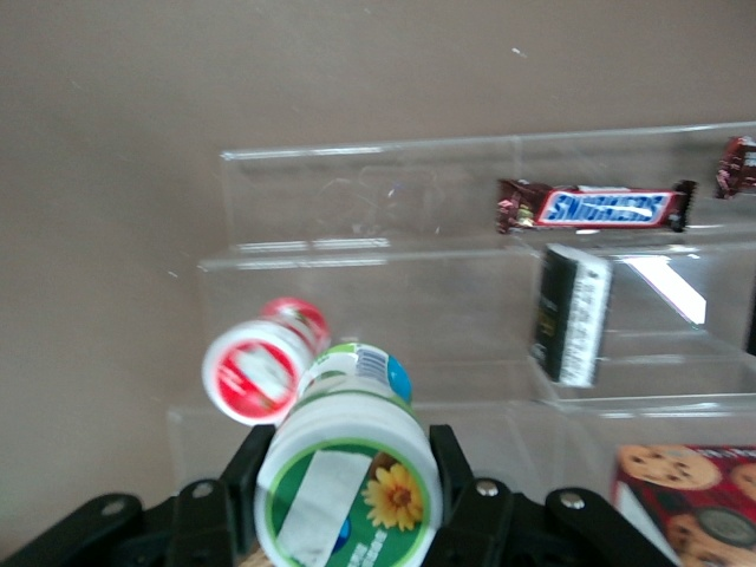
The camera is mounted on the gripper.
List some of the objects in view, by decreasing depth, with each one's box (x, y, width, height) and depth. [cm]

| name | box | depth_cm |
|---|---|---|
| clear plastic tiered shelf | [169, 123, 587, 377] | 39.5 |
| Snickers candy bar | [497, 180, 200, 54] | 34.2 |
| red and white container | [202, 298, 128, 127] | 24.0 |
| red cookie box | [612, 445, 144, 122] | 21.3 |

